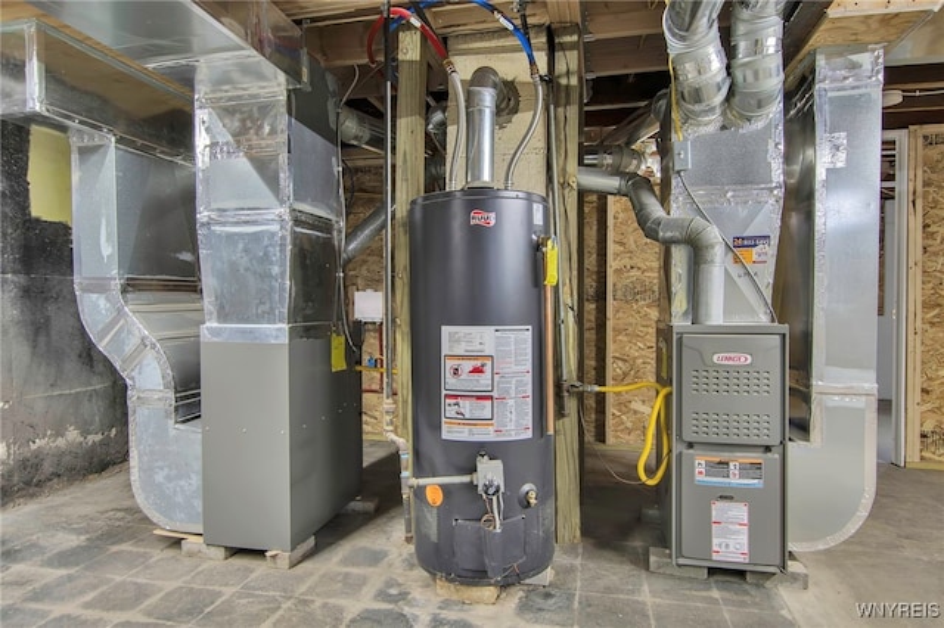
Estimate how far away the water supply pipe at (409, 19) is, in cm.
231.8
